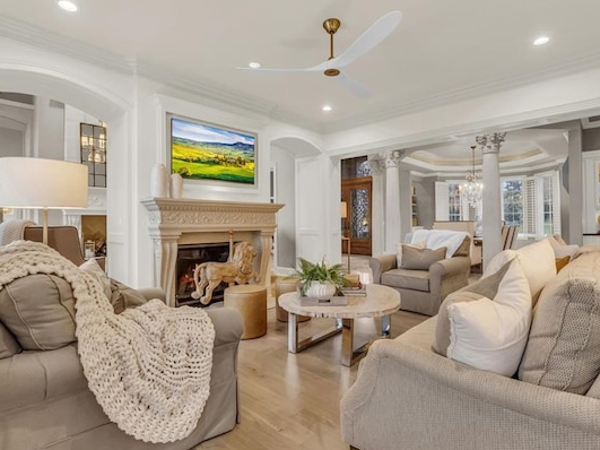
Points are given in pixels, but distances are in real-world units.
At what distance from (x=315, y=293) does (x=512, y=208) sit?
9.42 meters

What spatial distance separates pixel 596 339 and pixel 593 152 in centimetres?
609

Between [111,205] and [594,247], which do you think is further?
[111,205]

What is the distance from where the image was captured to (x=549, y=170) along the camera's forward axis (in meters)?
8.72

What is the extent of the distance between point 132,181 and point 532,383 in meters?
3.71

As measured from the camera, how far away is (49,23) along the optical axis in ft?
9.36

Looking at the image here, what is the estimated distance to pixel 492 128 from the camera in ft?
13.2

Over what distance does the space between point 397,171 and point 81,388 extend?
6.14m

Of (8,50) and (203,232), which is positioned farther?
(203,232)

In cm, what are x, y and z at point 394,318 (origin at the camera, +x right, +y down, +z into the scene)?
(103, 101, 364)

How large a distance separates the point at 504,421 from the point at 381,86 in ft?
12.5

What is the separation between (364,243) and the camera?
10.4 m

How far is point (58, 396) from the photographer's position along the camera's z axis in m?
1.30

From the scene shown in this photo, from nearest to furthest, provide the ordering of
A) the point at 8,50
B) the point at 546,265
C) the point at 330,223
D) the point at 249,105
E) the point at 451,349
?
the point at 451,349
the point at 546,265
the point at 8,50
the point at 249,105
the point at 330,223

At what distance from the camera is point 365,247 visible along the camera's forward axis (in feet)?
34.1

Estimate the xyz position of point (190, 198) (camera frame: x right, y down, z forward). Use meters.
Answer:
(-1.25, -0.31, 3.93)

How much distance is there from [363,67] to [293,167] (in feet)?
10.6

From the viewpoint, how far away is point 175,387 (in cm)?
145

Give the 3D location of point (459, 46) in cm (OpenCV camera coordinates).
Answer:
(151, -168, 312)

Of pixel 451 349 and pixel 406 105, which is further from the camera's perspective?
pixel 406 105

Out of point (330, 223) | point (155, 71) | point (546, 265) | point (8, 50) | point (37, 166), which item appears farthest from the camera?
point (330, 223)

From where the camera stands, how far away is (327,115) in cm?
522

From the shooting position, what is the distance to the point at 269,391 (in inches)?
84.8
